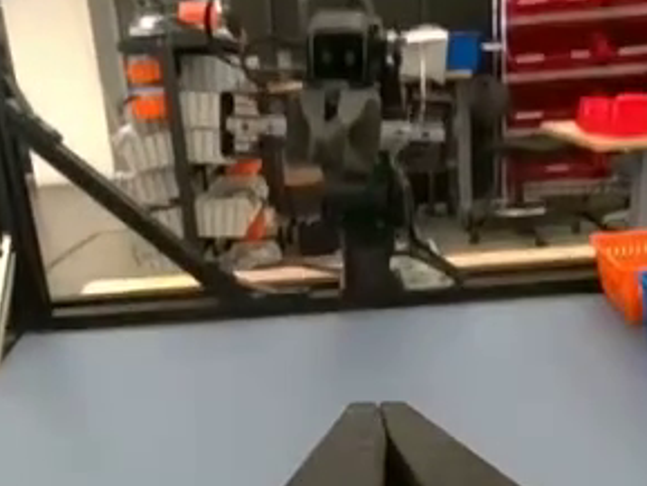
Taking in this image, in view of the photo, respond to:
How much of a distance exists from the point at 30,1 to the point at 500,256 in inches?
178.62

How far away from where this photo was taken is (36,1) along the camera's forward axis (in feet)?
15.118

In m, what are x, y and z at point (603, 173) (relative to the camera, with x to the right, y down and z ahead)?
(1.560, -0.380, 4.124)

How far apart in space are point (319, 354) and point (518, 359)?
6.61 inches

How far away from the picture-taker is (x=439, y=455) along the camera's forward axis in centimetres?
8.3

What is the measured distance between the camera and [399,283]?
733 mm

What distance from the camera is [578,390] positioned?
526 mm

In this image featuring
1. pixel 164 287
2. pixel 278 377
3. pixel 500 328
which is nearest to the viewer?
pixel 278 377

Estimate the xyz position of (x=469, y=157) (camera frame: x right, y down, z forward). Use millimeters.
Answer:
(816, -470, 4152)

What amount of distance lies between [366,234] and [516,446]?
1.044 feet

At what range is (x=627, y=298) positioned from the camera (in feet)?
2.085

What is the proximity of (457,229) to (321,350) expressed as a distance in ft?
11.562

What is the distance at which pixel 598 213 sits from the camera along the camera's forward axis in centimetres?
406.8

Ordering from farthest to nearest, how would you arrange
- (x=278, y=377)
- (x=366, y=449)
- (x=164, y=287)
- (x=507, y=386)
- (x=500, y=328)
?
(x=164, y=287)
(x=500, y=328)
(x=278, y=377)
(x=507, y=386)
(x=366, y=449)

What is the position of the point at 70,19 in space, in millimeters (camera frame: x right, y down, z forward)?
(-1588, -1396, 4623)

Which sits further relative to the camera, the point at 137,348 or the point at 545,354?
the point at 137,348

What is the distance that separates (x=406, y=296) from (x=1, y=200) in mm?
414

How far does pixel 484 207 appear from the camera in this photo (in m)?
4.149

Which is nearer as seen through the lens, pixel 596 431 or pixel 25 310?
pixel 596 431

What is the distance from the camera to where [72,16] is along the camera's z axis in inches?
182.06

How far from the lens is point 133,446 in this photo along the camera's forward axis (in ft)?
1.615

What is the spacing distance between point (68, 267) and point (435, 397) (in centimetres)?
343.4

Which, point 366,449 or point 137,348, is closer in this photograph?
point 366,449
